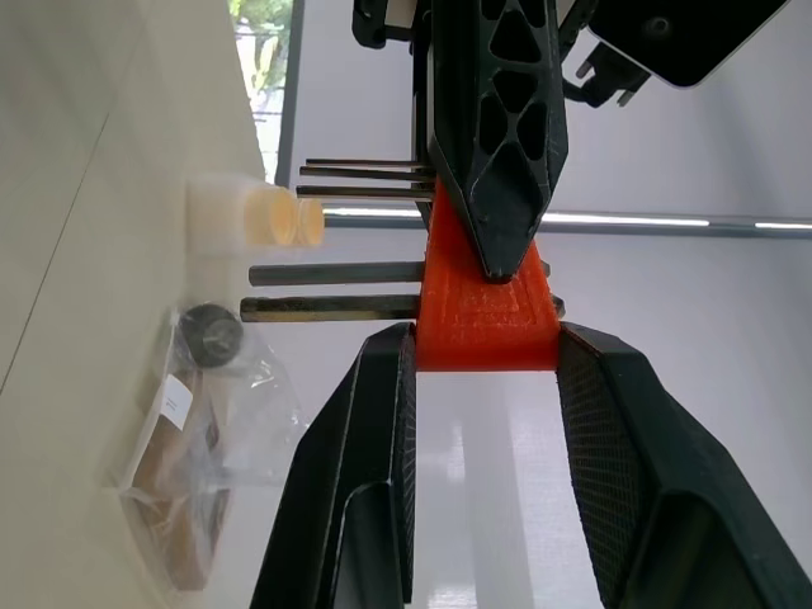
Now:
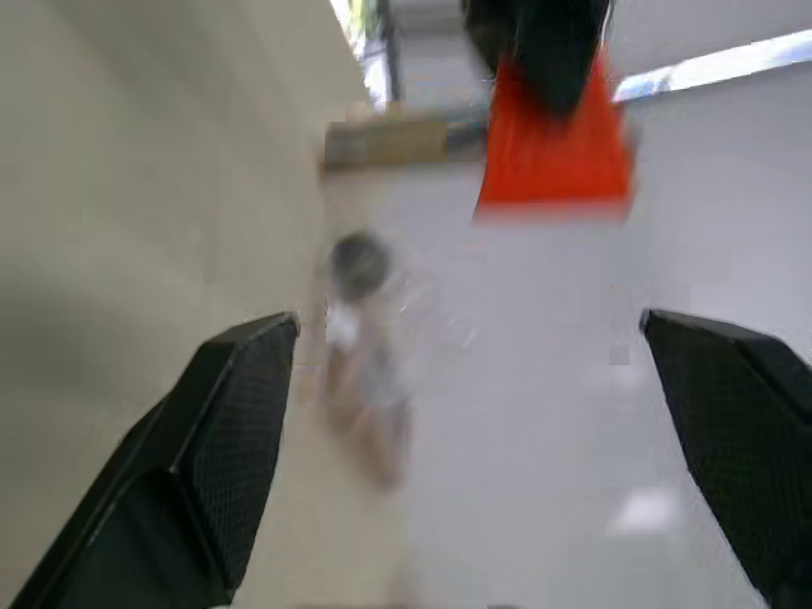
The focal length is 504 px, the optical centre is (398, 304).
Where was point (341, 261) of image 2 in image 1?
[192, 328]
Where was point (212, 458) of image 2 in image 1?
on the gripper
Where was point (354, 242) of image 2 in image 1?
[209, 313]
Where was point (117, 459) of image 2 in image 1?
on the gripper
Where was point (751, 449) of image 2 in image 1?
on the gripper
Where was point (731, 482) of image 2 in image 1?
on the gripper
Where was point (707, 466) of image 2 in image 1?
on the gripper
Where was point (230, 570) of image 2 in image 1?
on the gripper
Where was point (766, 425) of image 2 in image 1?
on the gripper
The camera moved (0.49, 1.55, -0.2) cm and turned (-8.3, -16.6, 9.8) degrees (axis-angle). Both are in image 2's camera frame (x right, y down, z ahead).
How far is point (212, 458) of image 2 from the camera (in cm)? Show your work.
Same point in image 1: it moves with the camera, so can't triangulate
Depth ≈ 6.4 cm
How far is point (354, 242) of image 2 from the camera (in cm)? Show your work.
Same point in image 1: (209, 313)
Lens distortion: small
With the camera's turn undone = (209, 313) rotated by (8.3, 16.6, -9.8) degrees = (360, 259)
Disparity in y = 259 − 242 = 17 px
Pixels from centre = 259 − 304 = -45 px
Depth = (focal length × move down − pixels from centre × move ahead) / disparity = (504 × 1.55 − (-45) × (-0.2)) / 17 = (781.2 − 9) / 17 = 772.2 / 17 = 45.4 cm
